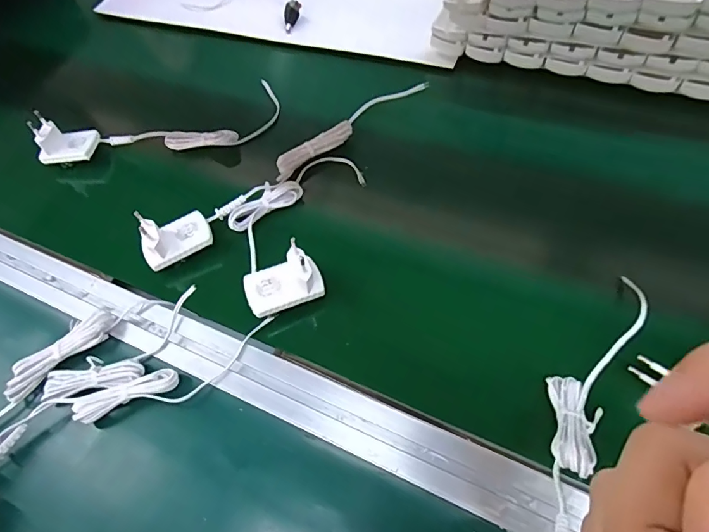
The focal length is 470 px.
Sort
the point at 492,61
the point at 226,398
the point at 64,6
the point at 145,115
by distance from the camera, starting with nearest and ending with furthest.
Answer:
1. the point at 226,398
2. the point at 492,61
3. the point at 64,6
4. the point at 145,115

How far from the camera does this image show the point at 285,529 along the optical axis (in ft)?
0.997

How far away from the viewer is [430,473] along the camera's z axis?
31.2cm

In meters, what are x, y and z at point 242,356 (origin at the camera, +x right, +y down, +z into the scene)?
(-0.088, 0.070, 0.357)

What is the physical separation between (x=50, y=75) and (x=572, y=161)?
0.859 metres

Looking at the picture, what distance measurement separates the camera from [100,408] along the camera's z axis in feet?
1.073

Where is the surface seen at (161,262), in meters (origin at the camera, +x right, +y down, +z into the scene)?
(-0.168, -0.003, 0.390)

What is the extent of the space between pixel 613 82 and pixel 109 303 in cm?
52.4

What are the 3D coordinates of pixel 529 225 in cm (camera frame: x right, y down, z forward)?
(23.2, -5.5, 65.1)

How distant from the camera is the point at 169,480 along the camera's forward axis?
1.052 ft

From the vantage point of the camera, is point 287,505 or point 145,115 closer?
point 287,505

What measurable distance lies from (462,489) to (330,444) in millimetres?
88

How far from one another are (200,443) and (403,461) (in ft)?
0.473

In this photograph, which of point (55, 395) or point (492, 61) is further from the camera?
point (492, 61)

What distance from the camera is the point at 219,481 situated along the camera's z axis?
1.048 ft

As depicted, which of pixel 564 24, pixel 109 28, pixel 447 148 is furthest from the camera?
pixel 109 28

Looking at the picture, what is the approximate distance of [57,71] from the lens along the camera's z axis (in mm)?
800

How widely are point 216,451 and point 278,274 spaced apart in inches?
5.50

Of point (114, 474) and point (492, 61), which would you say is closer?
point (114, 474)

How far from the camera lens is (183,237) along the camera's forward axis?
1.319ft

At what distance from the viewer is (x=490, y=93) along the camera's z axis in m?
0.541

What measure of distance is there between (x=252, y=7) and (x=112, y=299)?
0.496 meters

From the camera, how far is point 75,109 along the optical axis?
0.880 m
